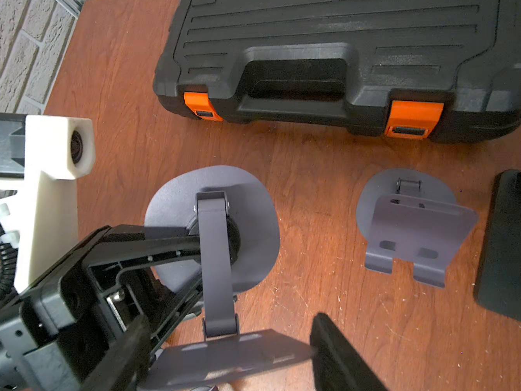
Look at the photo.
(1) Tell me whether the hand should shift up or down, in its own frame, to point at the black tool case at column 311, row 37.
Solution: Up.
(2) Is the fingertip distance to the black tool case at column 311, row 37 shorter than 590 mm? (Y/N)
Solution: Y.
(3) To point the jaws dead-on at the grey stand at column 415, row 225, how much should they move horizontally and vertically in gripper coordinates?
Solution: Right by 136 mm, down by 27 mm.
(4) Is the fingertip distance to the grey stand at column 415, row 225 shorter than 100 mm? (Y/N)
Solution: N.
